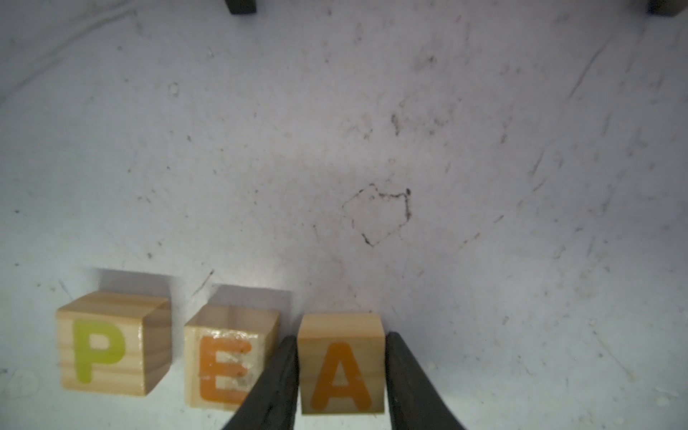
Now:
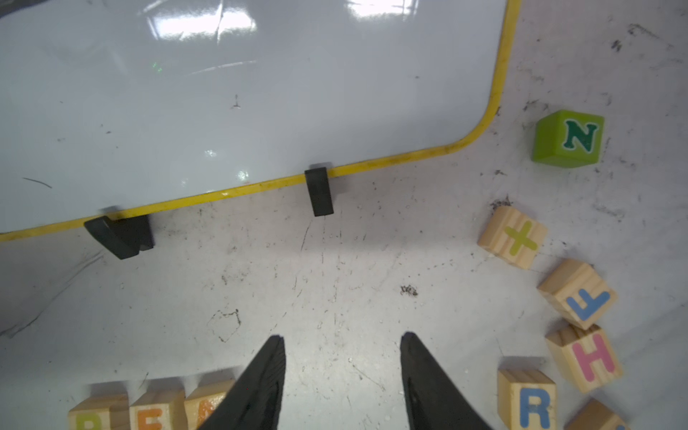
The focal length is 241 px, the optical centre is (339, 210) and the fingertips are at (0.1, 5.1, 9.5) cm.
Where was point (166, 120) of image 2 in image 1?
out of view
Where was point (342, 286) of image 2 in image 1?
[625, 190]
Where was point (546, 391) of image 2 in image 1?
out of view
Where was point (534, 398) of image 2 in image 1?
out of view
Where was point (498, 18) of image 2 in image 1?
out of view
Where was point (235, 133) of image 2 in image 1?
out of view
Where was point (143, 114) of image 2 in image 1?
out of view
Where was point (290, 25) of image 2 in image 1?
out of view
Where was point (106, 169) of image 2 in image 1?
out of view
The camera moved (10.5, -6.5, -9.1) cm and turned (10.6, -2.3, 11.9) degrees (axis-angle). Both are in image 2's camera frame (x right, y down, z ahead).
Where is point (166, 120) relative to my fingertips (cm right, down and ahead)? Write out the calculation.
Same point in image 1: out of view, so can't triangulate
Estimated depth ≈ 12.8 cm
Right of the camera ≈ -9.2 cm
Down from the camera ≈ -4.4 cm
From the fingertips = (right, down, depth) − fingertips = (-9.2, -4.4, 12.8) − (0.1, 5.1, 9.5) = (-9.3, -9.5, 3.3) cm
Between the fingers? no
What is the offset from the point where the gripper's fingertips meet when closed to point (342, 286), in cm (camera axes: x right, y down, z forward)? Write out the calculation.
Same point in image 1: (625, 190)
Lens distortion: small
Without the rotation = (625, 190) rotated by (-10.6, 2.3, -11.9) degrees = (637, 173)
Shift in x = 637 − 342 = 295 px
Pixels from centre = 637 − 339 = 298 px
Depth = (focal length × move right − pixels from centre × move ahead) / shift = (241 × 10.5 − 298 × (-9.1)) / 295 = (2530.5 − (-2711.8)) / 295 = 5242.3 / 295 = 17.8 cm
Right of the camera ≈ 0.2 cm
Down from the camera ≈ 5.3 cm
From the fingertips = (right, down, depth) − fingertips = (0.2, 5.3, 17.8) − (0.1, 5.1, 9.5) = (0.1, 0.2, 8.3) cm
Between the fingers? no
